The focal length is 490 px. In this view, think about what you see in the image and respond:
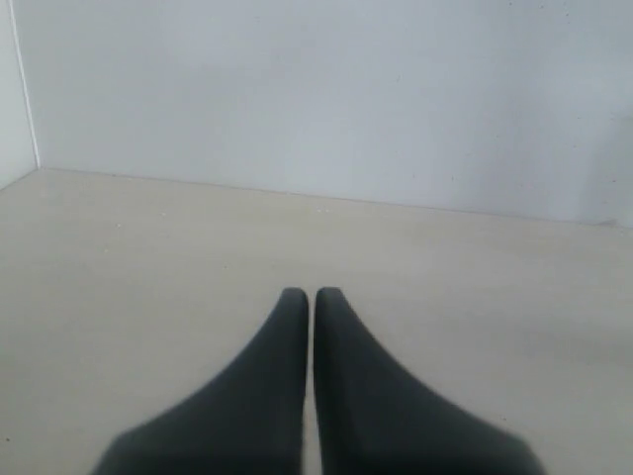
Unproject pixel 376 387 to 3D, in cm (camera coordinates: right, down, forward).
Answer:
(0.9, 2.6, 7.4)

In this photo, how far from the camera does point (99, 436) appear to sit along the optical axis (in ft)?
1.108

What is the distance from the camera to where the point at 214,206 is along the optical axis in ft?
2.198

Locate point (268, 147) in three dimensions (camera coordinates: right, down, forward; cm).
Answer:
(-6.6, -9.6, 69.2)

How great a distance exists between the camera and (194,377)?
1.271ft

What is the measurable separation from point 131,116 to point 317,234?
0.320 metres

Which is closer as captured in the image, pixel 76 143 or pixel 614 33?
pixel 614 33

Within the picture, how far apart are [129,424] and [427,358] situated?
0.241 m

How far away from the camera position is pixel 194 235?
23.36 inches

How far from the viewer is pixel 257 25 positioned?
608 millimetres

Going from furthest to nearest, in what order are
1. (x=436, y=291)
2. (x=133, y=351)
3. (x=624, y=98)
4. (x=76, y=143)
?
(x=76, y=143) → (x=624, y=98) → (x=436, y=291) → (x=133, y=351)

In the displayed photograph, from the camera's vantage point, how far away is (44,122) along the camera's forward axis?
0.716 m

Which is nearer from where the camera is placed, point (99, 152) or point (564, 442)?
point (564, 442)

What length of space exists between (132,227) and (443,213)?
0.420 m

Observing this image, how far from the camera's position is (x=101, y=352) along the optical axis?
40.6 centimetres

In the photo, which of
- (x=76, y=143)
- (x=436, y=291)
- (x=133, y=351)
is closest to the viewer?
(x=133, y=351)

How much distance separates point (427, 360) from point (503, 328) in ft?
0.313

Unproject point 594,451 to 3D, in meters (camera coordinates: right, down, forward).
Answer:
(0.196, 0.165, 0.344)

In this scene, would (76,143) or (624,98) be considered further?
(76,143)

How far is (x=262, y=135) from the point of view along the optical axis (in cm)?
68.4

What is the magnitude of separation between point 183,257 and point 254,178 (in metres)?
0.212

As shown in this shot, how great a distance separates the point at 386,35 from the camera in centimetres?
59.5

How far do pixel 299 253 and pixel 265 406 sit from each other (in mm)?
500
